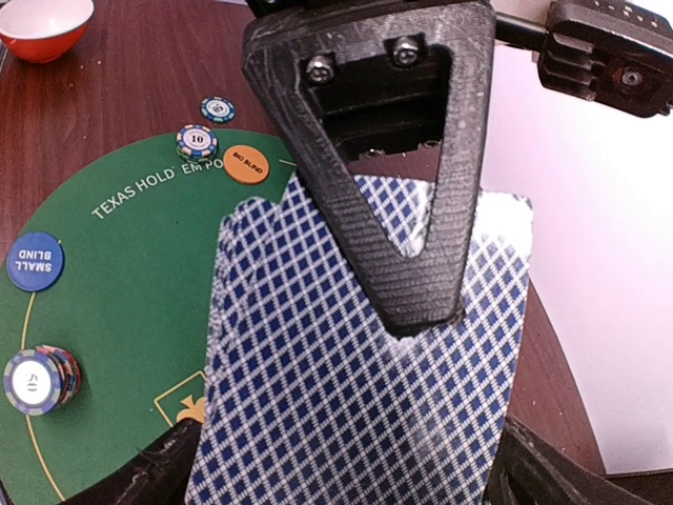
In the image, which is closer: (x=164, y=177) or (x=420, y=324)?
(x=420, y=324)

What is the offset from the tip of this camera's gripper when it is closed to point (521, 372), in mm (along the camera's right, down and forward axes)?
(249, 117, 342)

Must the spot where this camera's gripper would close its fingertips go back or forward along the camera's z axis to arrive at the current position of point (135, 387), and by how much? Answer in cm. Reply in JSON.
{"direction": "forward", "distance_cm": 11.4}

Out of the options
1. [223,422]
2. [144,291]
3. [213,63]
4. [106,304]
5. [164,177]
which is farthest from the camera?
[213,63]

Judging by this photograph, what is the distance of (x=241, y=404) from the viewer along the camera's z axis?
0.207 ft

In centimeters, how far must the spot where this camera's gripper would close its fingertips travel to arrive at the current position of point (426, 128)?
9.4

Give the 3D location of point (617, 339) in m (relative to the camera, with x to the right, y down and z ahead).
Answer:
(0.457, 0.149, 0.455)

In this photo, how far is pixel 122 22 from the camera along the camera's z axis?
1.150 feet

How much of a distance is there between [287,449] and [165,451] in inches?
1.36

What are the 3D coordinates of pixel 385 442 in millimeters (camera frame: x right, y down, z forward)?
(9, 40, 66)

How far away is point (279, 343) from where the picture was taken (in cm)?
6.9

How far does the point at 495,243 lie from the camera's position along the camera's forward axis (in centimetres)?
7.5

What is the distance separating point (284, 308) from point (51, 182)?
0.292 meters

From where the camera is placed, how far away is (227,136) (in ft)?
1.155

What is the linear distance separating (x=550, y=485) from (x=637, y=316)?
0.572m

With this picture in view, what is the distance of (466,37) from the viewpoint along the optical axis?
0.070 meters

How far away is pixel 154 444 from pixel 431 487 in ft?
0.219

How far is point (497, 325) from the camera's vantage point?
71 mm

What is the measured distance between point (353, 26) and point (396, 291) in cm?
6.3

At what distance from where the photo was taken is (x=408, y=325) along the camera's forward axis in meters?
0.072

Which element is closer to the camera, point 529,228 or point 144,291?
point 529,228

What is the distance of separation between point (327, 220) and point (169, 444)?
0.227ft

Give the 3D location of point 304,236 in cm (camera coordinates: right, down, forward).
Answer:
(-0.8, -0.3, 7.9)

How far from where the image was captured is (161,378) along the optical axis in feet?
0.721

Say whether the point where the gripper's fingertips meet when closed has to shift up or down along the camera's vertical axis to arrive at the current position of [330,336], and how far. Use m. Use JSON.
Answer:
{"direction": "up", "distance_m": 0.037}

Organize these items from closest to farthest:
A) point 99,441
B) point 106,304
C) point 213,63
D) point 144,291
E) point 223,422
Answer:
1. point 223,422
2. point 99,441
3. point 106,304
4. point 144,291
5. point 213,63

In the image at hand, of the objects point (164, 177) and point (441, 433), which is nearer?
point (441, 433)
